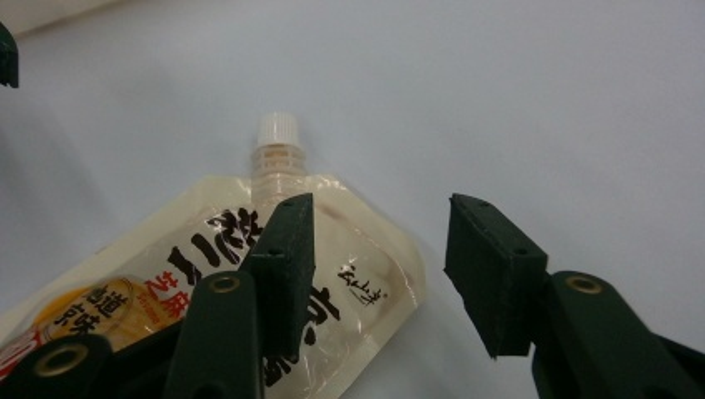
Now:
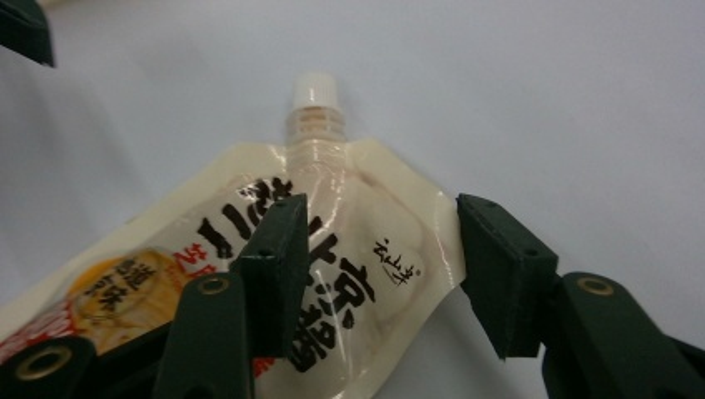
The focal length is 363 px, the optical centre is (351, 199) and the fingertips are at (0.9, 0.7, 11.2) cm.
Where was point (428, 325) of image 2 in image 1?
[390, 342]
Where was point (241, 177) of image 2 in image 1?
[209, 207]
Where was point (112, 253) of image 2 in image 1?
[80, 283]
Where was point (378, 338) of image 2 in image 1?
[341, 353]
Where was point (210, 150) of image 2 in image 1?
[178, 182]
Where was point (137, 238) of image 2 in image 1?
[106, 267]
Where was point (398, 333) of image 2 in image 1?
[363, 347]
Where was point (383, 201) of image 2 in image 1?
[346, 231]
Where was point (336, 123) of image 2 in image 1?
[297, 159]
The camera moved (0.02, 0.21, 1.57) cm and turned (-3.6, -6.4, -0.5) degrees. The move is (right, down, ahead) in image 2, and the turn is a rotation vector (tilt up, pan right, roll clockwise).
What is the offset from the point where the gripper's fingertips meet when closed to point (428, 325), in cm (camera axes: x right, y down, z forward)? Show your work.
Match in image 1: (390, 342)
Lens distortion: small
Corrected for the turn = (390, 342) rotated by (3.6, 6.4, 0.5) degrees = (429, 319)
Disparity in y = 319 - 325 = -6 px, too small to triangulate
Depth ≈ 10.9 cm
Right of the camera = (x - centre x) * depth / focal length = (428 - 351) * 10.9 / 363 = 2.3 cm
Down from the camera = (y - centre y) * depth / focal length = (325 - 199) * 10.9 / 363 = 3.8 cm
Offset = (right, down, depth) - fingertips = (2.3, 3.8, 10.9) - (0.9, 0.7, 11.2) = (1.4, 3.1, -0.3) cm
Would the fingertips close on that exact spot? no
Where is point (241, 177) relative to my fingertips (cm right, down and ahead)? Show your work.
Match in image 1: (209, 207)
Lens distortion: small
Corrected for the turn = (209, 207) rotated by (3.6, 6.4, 0.5) degrees = (254, 183)
Disparity in x = 254 - 241 = 13 px
Pixels from centre = 254 - 351 = -97 px
Depth = (focal length * move right - pixels from centre * move ahead) / disparity = (363 * 0.02 - (-97) * 1.57) / 13 = (7.26 - (-152.29)) / 13 = 159.55 / 13 = 12.3 cm
Right of the camera = (x - centre x) * depth / focal length = (241 - 351) * 12.3 / 363 = -3.7 cm
Down from the camera = (y - centre y) * depth / focal length = (177 - 199) * 12.3 / 363 = -0.7 cm
Offset = (right, down, depth) - fingertips = (-3.7, -0.7, 12.3) - (0.9, 0.7, 11.2) = (-4.6, -1.4, 1.1) cm
Would the fingertips close on that exact spot? maybe
